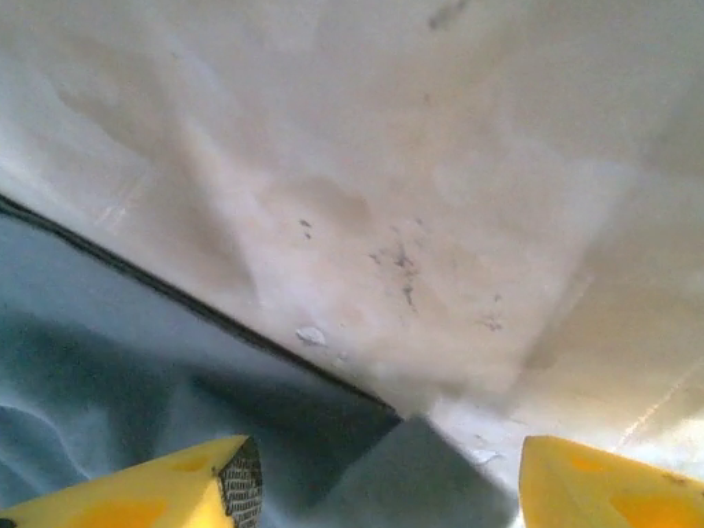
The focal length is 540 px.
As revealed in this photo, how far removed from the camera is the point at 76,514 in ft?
0.23

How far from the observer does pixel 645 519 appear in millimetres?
69

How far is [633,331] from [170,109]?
0.211 ft

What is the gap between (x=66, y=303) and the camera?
0.13 m

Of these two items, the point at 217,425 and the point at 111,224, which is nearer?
the point at 111,224

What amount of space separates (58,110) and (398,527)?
0.320 feet

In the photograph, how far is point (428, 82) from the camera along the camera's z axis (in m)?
0.05

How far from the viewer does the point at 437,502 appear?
4.52 inches

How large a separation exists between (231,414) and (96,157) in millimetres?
71

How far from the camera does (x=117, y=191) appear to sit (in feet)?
0.30

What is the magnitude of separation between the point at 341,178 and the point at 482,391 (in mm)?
55

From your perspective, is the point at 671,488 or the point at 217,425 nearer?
the point at 671,488

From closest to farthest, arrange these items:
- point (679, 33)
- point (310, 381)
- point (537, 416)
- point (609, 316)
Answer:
point (679, 33) < point (609, 316) < point (537, 416) < point (310, 381)

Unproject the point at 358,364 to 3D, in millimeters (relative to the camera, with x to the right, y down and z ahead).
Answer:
(2, 21, 112)

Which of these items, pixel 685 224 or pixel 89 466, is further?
pixel 89 466

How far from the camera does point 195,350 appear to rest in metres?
0.13

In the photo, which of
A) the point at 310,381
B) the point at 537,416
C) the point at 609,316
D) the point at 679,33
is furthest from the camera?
the point at 310,381

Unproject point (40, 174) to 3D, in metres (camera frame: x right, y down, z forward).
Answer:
(-0.054, -0.016, 0.097)

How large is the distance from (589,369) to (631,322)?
1.6cm

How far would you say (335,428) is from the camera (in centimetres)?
12.8

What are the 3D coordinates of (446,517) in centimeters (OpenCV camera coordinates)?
(2.0, 5.4, 11.3)

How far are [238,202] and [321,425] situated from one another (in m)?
0.07

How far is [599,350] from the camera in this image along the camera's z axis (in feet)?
0.24
